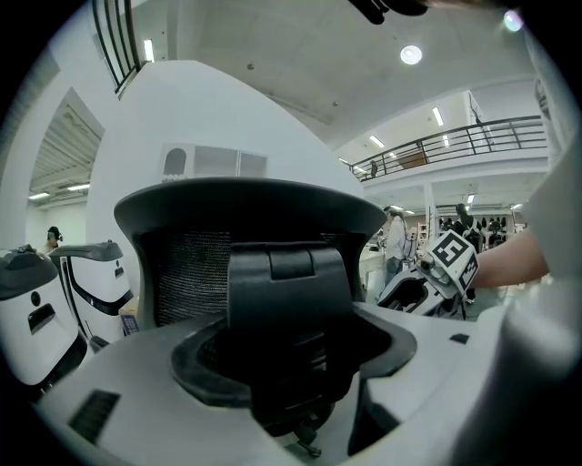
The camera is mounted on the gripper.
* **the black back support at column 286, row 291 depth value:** 0.08 m
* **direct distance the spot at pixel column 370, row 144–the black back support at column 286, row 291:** 7.23 m
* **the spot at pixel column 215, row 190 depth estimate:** 0.08 m
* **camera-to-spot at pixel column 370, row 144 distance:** 4.97 m
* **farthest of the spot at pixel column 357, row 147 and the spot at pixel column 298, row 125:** The spot at pixel column 357, row 147
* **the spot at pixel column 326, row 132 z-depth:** 5.01 m
